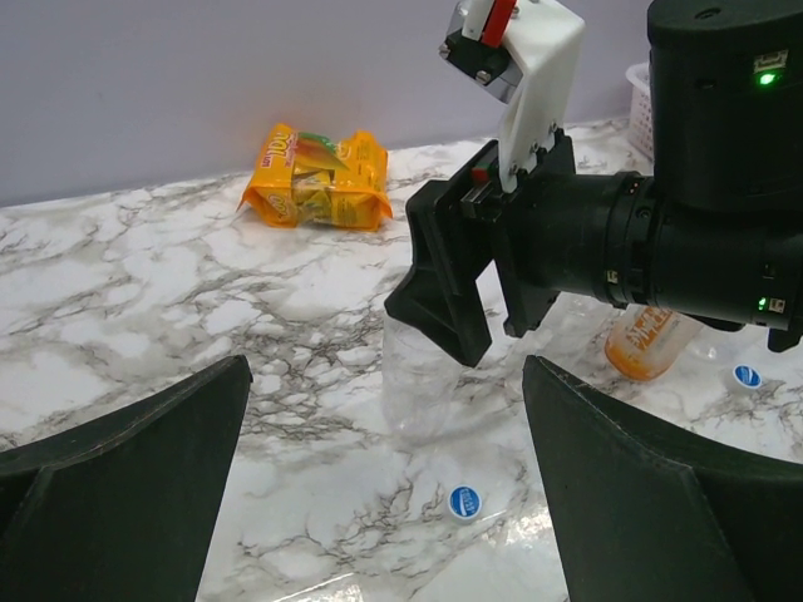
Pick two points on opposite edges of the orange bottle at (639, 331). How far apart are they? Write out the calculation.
Physical size ≈ 6.4 cm
Edge pixels: (620, 316), (674, 360)
Size in the image = √((674 − 620)² + (360 − 316)²) = 70 px
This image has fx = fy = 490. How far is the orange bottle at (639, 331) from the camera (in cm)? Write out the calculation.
Depth = focal length × physical size ÷ size in the image = 490 × 6.4 ÷ 70 = 44.8 cm
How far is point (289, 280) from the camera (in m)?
0.56
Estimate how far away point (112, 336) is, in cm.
50.4
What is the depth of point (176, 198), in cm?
64.1
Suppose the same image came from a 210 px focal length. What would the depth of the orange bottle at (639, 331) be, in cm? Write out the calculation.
Depth = focal length × physical size ÷ size in the image = 210 × 6.4 ÷ 70 = 19.2 cm
